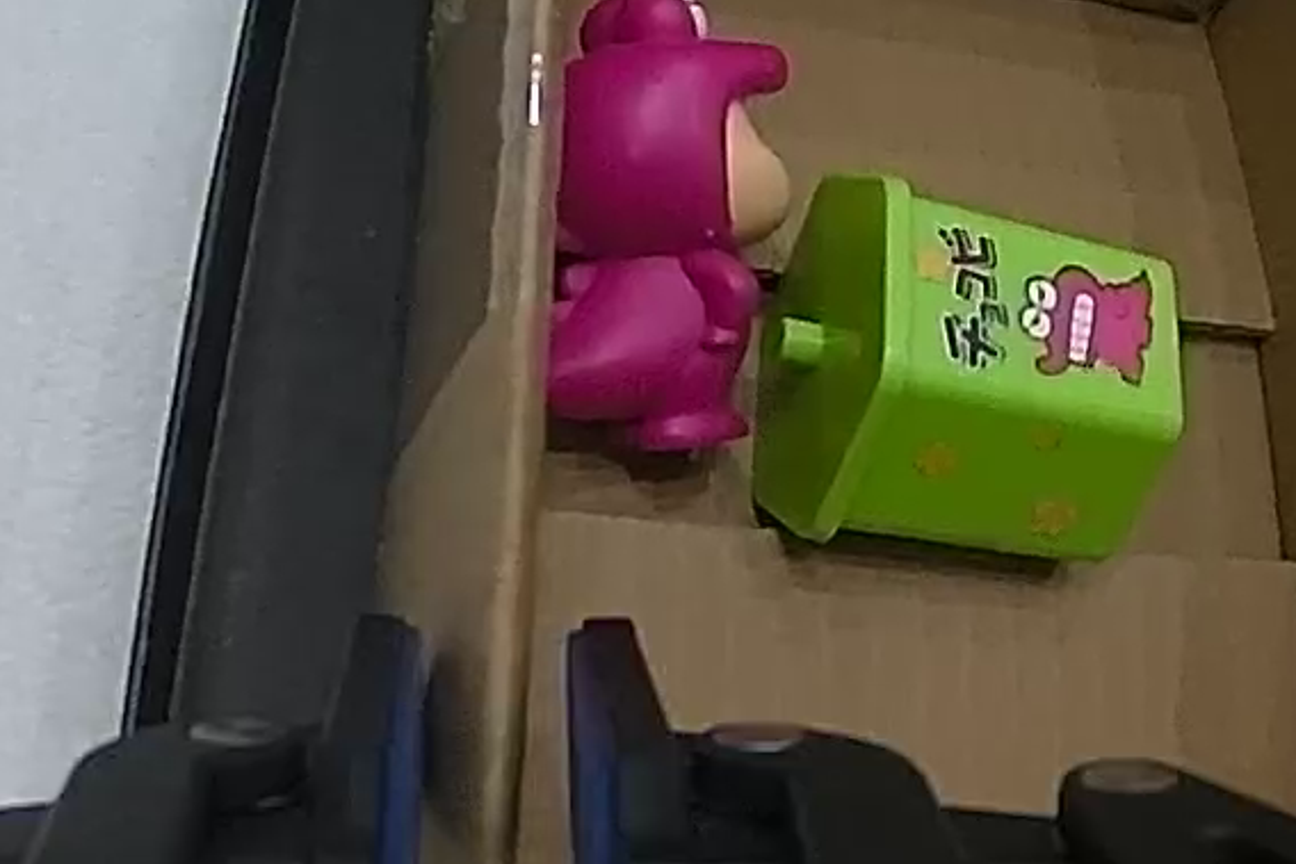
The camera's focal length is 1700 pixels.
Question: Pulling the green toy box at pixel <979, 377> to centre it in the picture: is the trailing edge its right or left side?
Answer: right

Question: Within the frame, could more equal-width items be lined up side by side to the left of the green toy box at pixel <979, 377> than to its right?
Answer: yes

